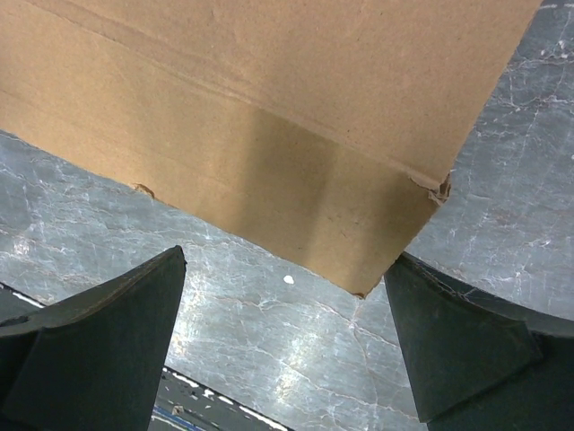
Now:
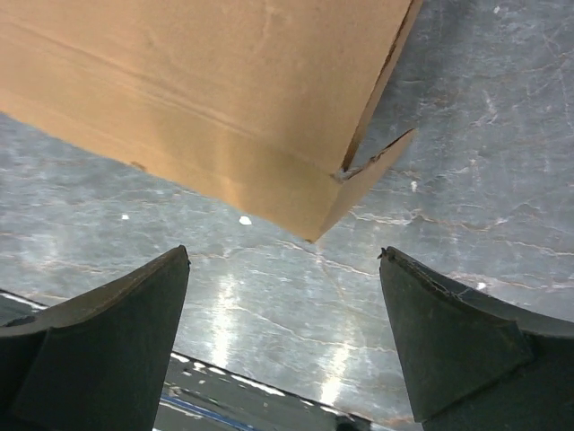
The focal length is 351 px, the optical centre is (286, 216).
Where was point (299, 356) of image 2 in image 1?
[310, 401]
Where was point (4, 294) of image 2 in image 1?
[17, 295]
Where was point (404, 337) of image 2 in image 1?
on the gripper
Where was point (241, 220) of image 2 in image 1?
[285, 278]
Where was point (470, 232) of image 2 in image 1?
hidden
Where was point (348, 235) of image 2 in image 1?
[385, 311]
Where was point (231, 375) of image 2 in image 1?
[239, 406]
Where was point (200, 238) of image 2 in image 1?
[239, 285]
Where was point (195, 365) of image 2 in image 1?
[205, 391]
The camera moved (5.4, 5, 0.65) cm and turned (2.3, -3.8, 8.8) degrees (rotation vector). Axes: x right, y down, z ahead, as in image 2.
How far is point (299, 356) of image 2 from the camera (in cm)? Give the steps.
Same point in image 1: (310, 401)
Lens distortion: small
With the camera's turn undone = (310, 401) rotated by (-2.3, 3.8, -8.8) degrees = (364, 413)
Parallax in x = 364 - 299 = 65 px
Pixels from centre = 364 - 286 = 78 px
Depth = (focal length * move right - pixels from centre * move ahead) / parallax = (351 * 5.4 - 78 * 0.65) / 65 = (1895.4 - 50.7) / 65 = 1844.7 / 65 = 28.4 cm
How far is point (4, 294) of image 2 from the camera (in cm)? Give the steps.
Same point in image 1: (17, 295)
Lens distortion: small
With the camera's turn undone = (17, 295) rotated by (-2.3, 3.8, -8.8) degrees = (65, 343)
Parallax in x = 65 - 4 = 61 px
Pixels from centre = 65 - 286 = -221 px
Depth = (focal length * move right - pixels from centre * move ahead) / parallax = (351 * 5.4 - (-221) * 0.65) / 61 = (1895.4 - (-143.65)) / 61 = 2039.05 / 61 = 33.4 cm
